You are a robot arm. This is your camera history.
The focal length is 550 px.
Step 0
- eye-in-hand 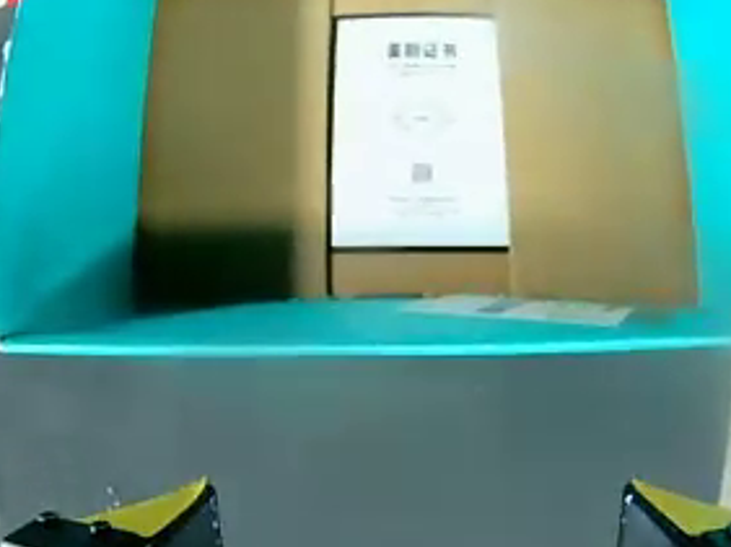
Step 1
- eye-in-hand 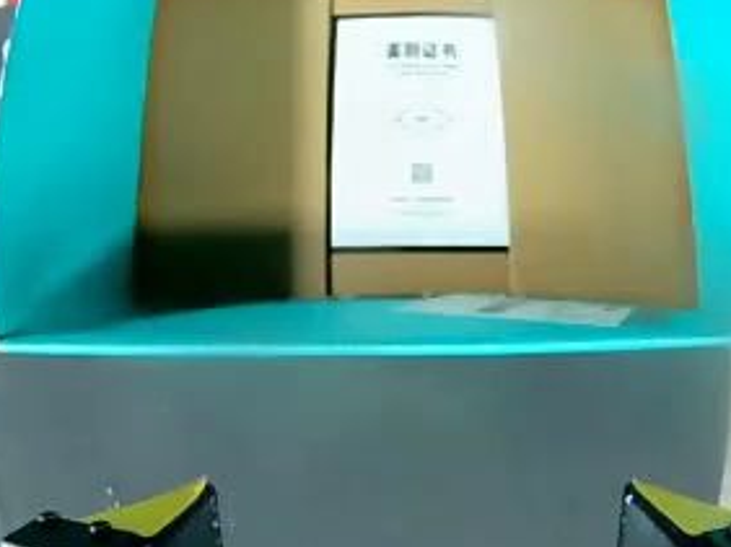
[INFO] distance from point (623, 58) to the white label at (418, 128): 157 mm.
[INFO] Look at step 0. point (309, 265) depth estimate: 351 mm.
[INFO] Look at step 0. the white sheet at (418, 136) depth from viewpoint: 349 mm.
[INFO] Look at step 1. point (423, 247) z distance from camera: 345 mm.
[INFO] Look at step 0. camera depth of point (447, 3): 350 mm.
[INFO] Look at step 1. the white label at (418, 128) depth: 349 mm.
